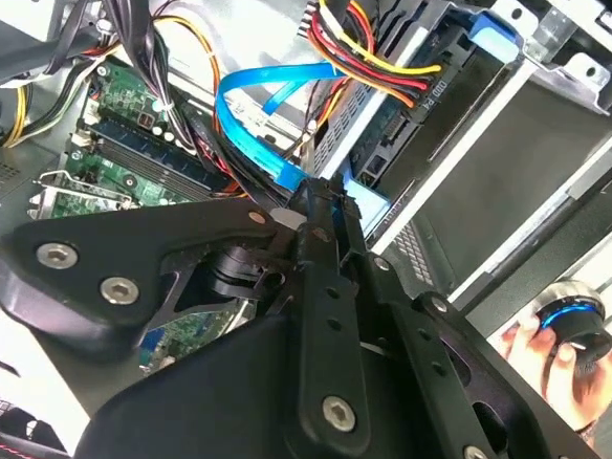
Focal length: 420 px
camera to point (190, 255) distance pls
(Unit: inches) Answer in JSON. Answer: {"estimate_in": 3.6}
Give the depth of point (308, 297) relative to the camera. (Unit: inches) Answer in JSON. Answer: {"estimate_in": 3.3}
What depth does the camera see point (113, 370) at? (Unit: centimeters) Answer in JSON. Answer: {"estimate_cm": 6.6}
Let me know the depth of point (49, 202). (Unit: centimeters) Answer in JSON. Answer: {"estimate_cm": 31.2}
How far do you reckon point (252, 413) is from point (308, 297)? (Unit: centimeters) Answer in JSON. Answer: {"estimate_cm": 2.7}
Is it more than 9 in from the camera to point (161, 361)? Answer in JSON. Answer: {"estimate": true}
